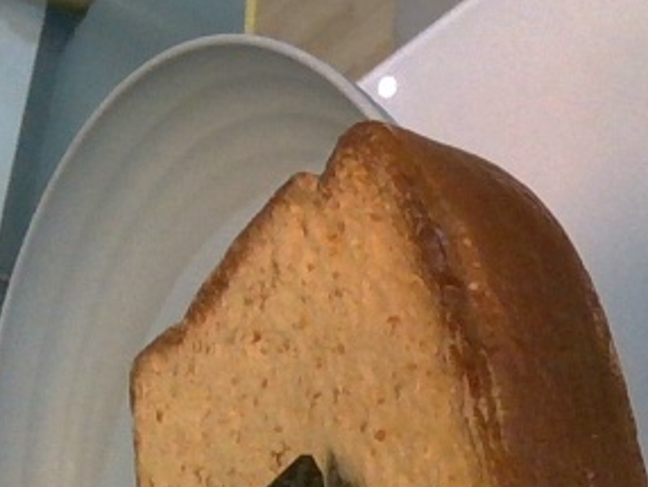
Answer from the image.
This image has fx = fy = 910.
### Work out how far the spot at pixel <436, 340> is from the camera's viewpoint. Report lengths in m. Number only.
0.089

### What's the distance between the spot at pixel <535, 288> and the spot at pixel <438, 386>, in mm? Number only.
15

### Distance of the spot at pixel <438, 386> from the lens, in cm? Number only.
8.7

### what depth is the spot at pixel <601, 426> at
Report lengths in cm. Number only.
8.6

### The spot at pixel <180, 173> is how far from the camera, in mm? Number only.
232

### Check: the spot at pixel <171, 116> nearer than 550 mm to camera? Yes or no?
yes

